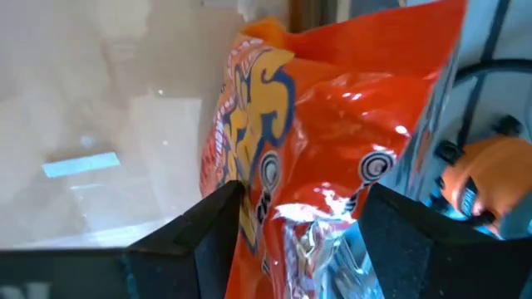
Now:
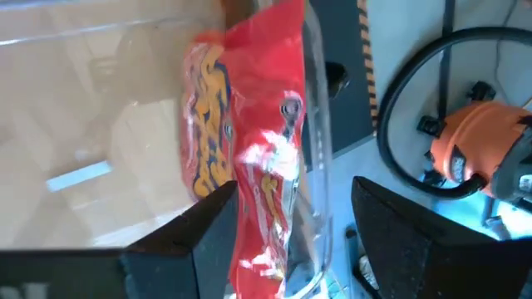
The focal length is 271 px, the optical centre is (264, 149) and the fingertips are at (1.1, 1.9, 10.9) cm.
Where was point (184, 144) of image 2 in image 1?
[210, 150]
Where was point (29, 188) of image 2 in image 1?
[25, 169]
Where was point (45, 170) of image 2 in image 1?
[44, 152]
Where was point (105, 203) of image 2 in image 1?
[108, 197]
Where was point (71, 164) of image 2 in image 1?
[73, 150]
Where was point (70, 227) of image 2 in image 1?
[64, 218]
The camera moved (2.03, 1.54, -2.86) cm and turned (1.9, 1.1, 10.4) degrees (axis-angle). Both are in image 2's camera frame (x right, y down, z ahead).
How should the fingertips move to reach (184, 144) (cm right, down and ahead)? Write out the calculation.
Match in image 1: (210, 150)
Lens distortion: small
Corrected for the turn = (210, 150) rotated by (-1.9, -1.1, -10.4) degrees = (206, 169)
Parallax in y = 169 - 144 = 25 px
Pixels from centre = 169 - 149 = 20 px
Depth = (focal length * move down - pixels from centre * move ahead) / parallax = (271 * 1.54 - 20 * (-2.86)) / 25 = (417.34 - (-57.2)) / 25 = 474.54 / 25 = 19.0 cm
Right of the camera = (x - centre x) * depth / focal length = (184 - 264) * 19.0 / 271 = -5.6 cm
Down from the camera = (y - centre y) * depth / focal length = (144 - 149) * 19.0 / 271 = -0.4 cm
From the fingertips = (right, down, depth) - fingertips = (-5.6, -0.4, 19.0) - (1.1, 1.9, 10.9) = (-6.7, -2.3, 8.1) cm
Between the fingers? no
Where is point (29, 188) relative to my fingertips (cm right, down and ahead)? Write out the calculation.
Match in image 1: (25, 169)
Lens distortion: small
Corrected for the turn = (25, 169) rotated by (-1.9, -1.1, -10.4) degrees = (23, 223)
Parallax in y = 223 - 188 = 35 px
Pixels from centre = 223 - 149 = 74 px
Depth = (focal length * move down - pixels from centre * move ahead) / parallax = (271 * 1.54 - 74 * (-2.86)) / 35 = (417.34 - (-211.64)) / 35 = 628.98 / 35 = 18.0 cm
Right of the camera ≈ -15.8 cm
Down from the camera ≈ 2.7 cm
From the fingertips = (right, down, depth) - fingertips = (-15.8, 2.7, 18.0) - (1.1, 1.9, 10.9) = (-16.9, 0.8, 7.1) cm
Between the fingers? no
